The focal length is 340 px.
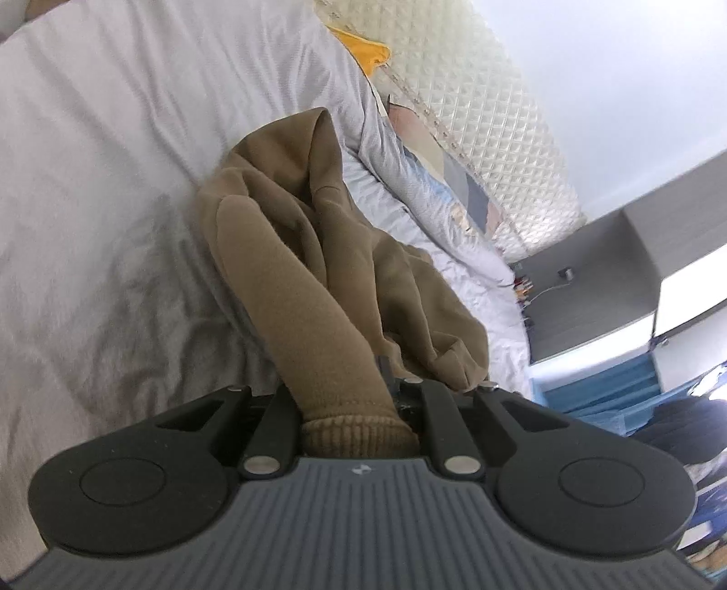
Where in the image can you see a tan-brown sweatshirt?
[364, 281]

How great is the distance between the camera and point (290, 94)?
2.063ft

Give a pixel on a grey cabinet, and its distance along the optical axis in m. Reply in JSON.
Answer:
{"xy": [601, 281], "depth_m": 1.638}

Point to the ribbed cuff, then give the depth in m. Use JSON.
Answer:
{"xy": [358, 438], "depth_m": 0.079}

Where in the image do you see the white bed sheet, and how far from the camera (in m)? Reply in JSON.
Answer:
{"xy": [112, 181], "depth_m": 0.280}

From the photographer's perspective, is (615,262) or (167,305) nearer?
(167,305)

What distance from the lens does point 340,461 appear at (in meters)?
0.06

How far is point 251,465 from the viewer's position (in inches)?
2.41

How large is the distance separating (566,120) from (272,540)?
1.56 metres

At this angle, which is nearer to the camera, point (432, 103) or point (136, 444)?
point (136, 444)

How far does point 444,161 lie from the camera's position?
1129 millimetres

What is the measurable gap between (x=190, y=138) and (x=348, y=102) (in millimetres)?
464

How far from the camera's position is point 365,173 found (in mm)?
832

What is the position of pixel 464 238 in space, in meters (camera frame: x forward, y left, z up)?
(1.006, -0.305, 0.171)

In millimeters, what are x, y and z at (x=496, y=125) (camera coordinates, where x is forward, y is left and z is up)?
(1125, -506, 643)

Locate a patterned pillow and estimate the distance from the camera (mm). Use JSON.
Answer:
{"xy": [436, 181], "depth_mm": 927}

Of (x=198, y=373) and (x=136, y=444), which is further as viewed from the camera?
(x=198, y=373)

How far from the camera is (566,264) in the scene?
5.458 feet

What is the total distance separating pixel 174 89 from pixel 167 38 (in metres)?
0.13

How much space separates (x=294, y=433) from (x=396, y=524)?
3.5 cm

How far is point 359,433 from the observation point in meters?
0.08

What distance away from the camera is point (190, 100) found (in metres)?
0.40
